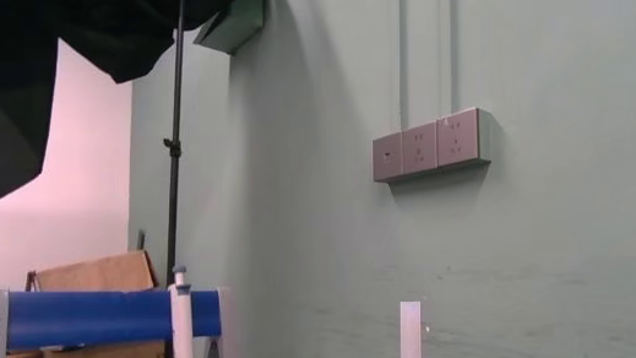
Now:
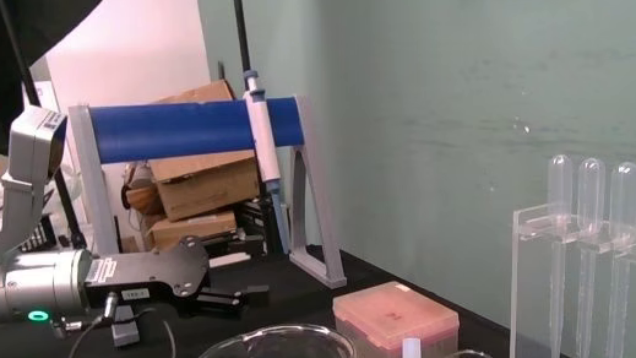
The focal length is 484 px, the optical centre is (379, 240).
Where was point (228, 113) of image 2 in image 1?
[151, 303]
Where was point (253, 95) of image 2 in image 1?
[178, 288]
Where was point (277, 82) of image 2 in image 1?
[197, 262]
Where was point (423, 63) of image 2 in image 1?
[338, 260]
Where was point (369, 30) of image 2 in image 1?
[292, 226]
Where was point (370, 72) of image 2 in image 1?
[289, 262]
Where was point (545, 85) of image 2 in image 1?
[442, 293]
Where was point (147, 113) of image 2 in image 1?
[69, 300]
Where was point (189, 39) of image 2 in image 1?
[113, 207]
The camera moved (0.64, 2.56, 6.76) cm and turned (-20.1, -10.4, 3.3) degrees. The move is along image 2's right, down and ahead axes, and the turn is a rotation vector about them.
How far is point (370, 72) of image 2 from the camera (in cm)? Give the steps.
Same point in image 1: (289, 262)
Lens distortion: small
With the camera's turn undone = (289, 262) rotated by (20.1, 10.4, -3.3) degrees = (373, 91)
Shift in y = 91 - 72 = 19 px
Pixels from centre = 91 - 240 = -149 px
Depth = (focal length · move down - pixels from centre · move ahead) / shift = (484 · 2.56 - (-149) · 6.76) / 19 = (1239.04 - (-1007.24)) / 19 = 2246.28 / 19 = 118.2 cm
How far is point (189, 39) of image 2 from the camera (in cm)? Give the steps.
Same point in image 1: (113, 207)
Lens distortion: small
With the camera's turn undone = (113, 207) rotated by (20.1, 10.4, -3.3) degrees = (196, 48)
Shift in y = 48 - 39 = 9 px, too small to triangulate
Depth by eye ≈ 245.3 cm
